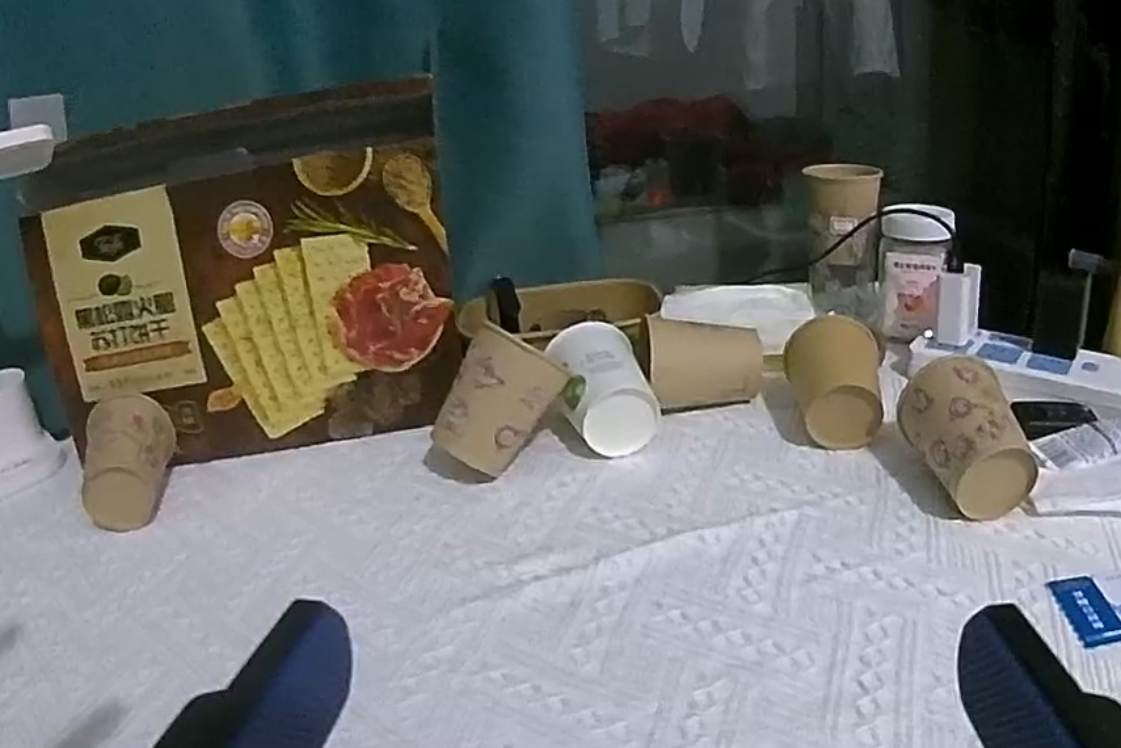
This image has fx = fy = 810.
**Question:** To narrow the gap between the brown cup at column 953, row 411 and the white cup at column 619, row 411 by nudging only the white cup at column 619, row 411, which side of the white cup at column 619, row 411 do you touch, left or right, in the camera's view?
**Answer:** left

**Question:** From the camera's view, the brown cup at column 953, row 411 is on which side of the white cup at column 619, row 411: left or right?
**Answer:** right

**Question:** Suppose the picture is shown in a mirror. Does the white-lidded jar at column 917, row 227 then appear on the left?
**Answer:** yes

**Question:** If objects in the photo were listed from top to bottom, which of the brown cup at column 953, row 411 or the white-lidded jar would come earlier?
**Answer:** the white-lidded jar

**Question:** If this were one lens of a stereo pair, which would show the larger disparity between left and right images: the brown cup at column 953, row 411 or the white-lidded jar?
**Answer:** the brown cup

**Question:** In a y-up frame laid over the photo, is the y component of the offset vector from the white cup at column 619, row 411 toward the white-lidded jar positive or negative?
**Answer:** positive

